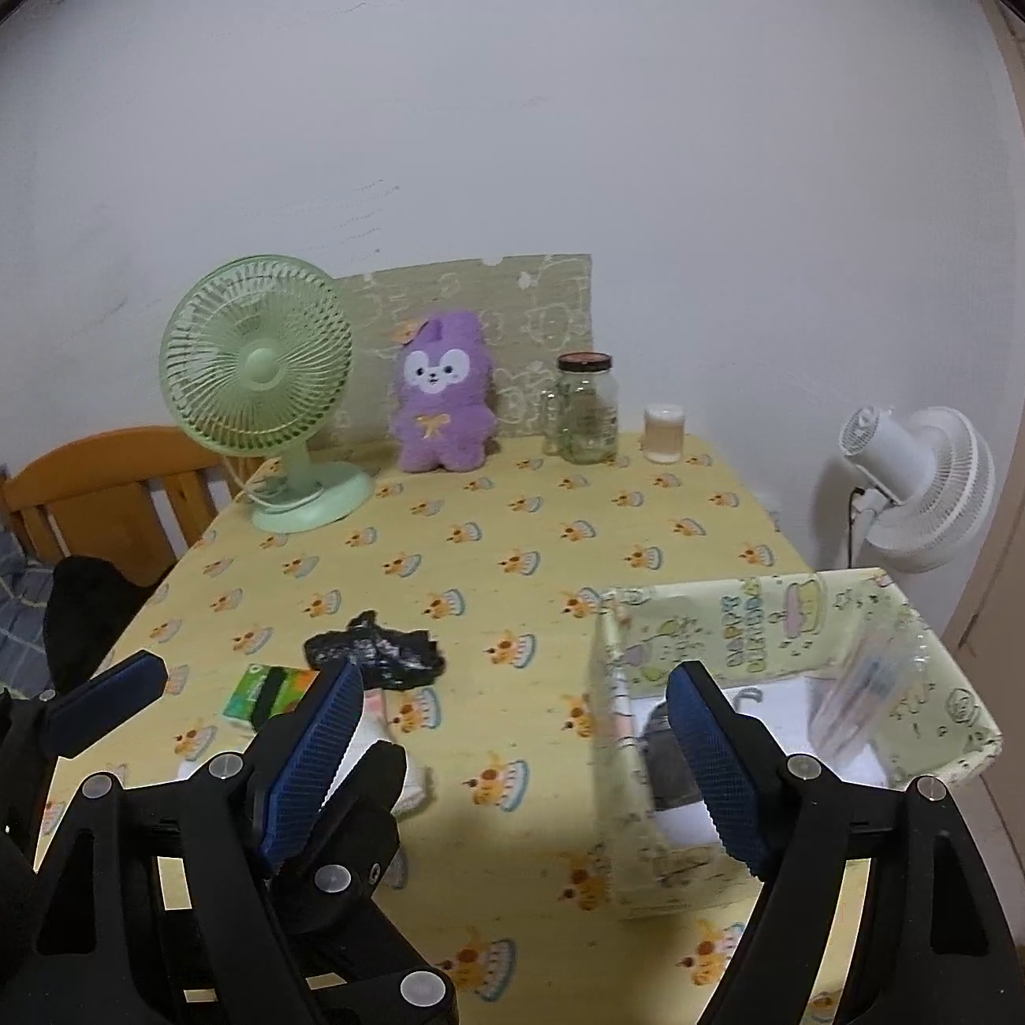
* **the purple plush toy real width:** 12.5cm
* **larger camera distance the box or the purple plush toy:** the purple plush toy
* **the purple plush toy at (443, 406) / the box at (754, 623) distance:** 47.2cm
